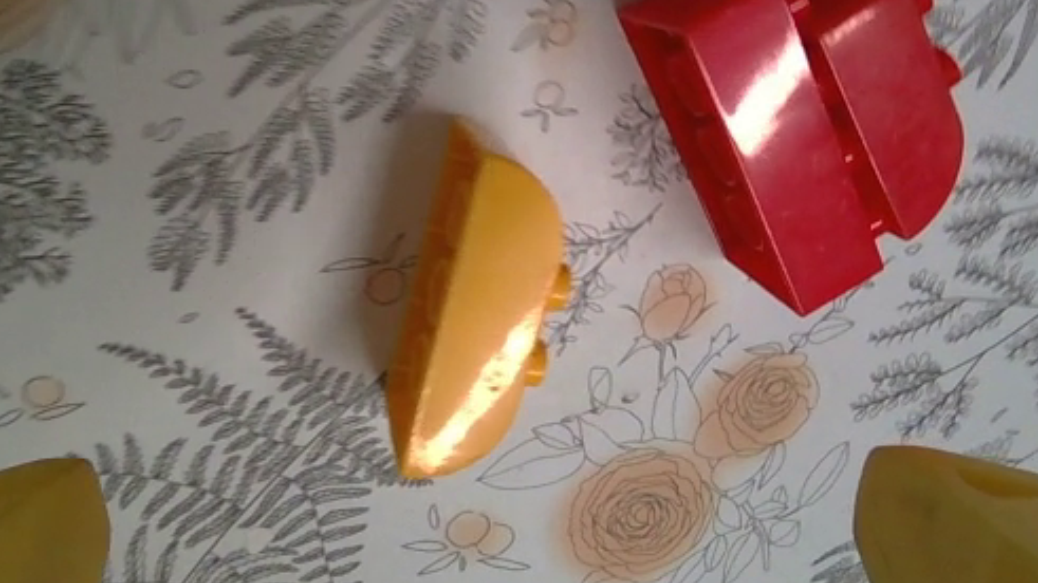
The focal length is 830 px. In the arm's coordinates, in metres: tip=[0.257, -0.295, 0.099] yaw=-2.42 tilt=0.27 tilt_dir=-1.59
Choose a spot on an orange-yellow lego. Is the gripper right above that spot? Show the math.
Orange-yellow lego: at (468, 305)
Where the gripper would land: (414, 294)
Error right in the image ≈ 0.009 m
Error up in the image ≈ 0.001 m
Image right, in the arm's axes = (cos(yaw), sin(yaw)) = (cos(-2.42), sin(-2.42)) = (-0.751, -0.661)
Image up, in the arm's axes = (-sin(yaw), cos(yaw)) = (0.661, -0.751)
Move = error right × image right + error up × image up = 0.009 × (-0.751, -0.661) + 0.001 × (0.661, -0.751) = (-0.006, -0.007) m
Target = tip + move = (0.257, -0.295) + (-0.006, -0.007) = (0.251, -0.302) m
Distance to move = √((-0.006)² + (-0.007)²) = 0.009 m
Lined up (within 0.02 m)? 0.009 < 0.02, so yes
